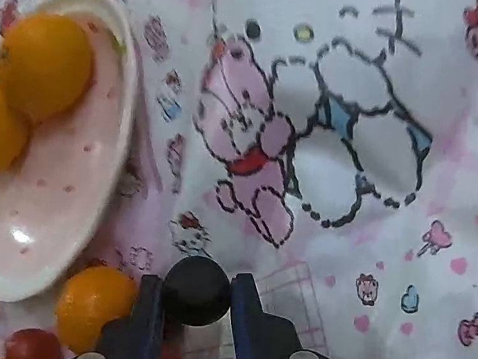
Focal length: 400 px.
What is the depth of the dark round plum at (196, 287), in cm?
13.0
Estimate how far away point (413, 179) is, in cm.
12.2
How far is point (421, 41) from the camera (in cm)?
11.6
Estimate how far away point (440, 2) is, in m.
0.113
